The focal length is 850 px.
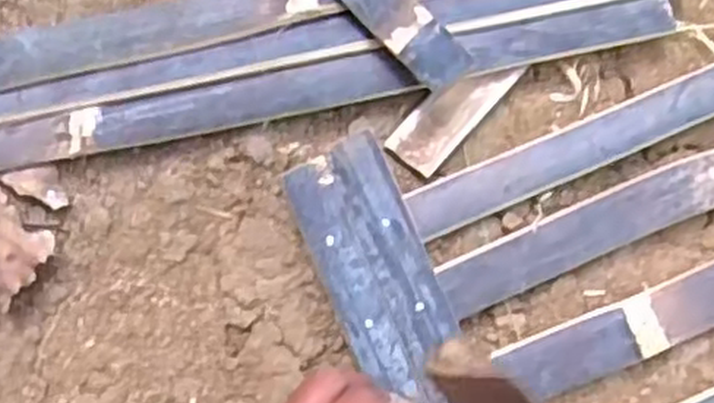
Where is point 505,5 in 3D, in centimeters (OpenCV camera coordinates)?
(7.7, -10.1, 44.3)

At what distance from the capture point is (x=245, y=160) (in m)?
0.451

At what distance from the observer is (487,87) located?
0.454m

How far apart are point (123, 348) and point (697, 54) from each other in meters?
0.343

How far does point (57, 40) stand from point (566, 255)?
28.5 centimetres

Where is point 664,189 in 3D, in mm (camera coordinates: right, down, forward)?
(157, -6, 446)

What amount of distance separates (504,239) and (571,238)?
3.3 centimetres

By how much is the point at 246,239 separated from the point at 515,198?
14.1 cm

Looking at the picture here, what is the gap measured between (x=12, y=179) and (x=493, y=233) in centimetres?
25.3

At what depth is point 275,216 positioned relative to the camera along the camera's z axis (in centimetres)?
44.9

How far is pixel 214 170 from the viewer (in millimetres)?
451

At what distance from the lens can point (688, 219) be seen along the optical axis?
45.4 cm

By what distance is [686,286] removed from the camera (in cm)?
43.9

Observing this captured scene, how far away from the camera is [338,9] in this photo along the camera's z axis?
17.39 inches

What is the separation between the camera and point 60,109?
0.438 meters

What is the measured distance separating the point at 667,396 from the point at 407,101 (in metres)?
0.199

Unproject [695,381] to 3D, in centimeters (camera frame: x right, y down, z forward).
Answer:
(17.0, 9.0, 44.6)

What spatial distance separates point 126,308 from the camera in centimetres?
44.4
